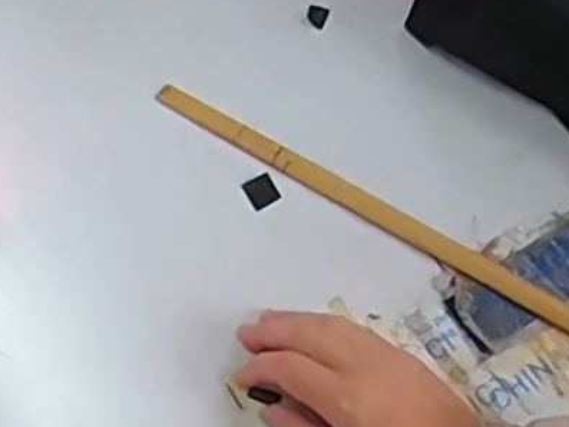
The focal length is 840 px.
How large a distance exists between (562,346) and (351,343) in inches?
5.28

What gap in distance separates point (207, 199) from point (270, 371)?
0.442 ft

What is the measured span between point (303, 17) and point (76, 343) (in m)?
0.281

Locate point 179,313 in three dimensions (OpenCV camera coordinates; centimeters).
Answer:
(-6.4, 6.1, 51.4)

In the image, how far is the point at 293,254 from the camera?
53.5 centimetres

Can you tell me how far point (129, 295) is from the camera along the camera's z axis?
0.516 metres

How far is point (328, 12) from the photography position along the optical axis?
61.0 centimetres

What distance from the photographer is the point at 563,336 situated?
51.8cm

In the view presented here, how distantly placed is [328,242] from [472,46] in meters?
0.169

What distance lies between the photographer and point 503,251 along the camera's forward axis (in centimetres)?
54.2

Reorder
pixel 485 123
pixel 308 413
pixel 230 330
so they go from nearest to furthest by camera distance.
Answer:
pixel 308 413, pixel 230 330, pixel 485 123

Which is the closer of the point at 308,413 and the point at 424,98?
the point at 308,413

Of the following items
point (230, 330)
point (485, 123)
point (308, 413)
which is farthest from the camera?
point (485, 123)

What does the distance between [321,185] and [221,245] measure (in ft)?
0.251

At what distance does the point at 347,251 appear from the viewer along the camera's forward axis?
0.536 metres

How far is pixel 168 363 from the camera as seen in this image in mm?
499

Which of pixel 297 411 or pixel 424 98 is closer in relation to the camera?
pixel 297 411

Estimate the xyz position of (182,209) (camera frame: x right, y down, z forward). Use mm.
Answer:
(-67, -2, 547)

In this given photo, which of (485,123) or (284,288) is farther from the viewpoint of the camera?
(485,123)

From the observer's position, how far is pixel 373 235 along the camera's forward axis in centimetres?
54.0

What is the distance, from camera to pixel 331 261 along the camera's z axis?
535mm

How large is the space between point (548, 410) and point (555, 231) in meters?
0.114

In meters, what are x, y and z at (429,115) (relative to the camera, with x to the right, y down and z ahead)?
(0.101, -0.069, 0.604)
